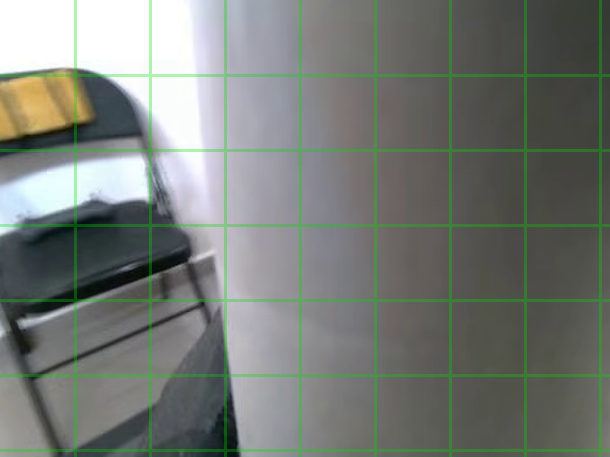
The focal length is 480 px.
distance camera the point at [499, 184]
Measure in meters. Around 0.047 metres
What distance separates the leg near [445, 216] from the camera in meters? Around 0.049 metres
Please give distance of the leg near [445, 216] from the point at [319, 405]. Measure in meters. Around 0.031 metres
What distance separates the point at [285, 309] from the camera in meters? Around 0.062 metres
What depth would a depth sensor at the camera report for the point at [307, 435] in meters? Around 0.066 metres
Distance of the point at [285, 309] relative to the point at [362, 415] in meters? Around 0.017 metres
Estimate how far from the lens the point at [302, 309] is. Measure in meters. Around 0.060 metres
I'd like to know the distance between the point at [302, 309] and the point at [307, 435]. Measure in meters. Around 0.019 metres
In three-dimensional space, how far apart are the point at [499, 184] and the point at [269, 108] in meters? Around 0.029 metres
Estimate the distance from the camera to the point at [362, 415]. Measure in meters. Around 0.061 metres
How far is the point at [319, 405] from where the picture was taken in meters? Around 0.063 metres
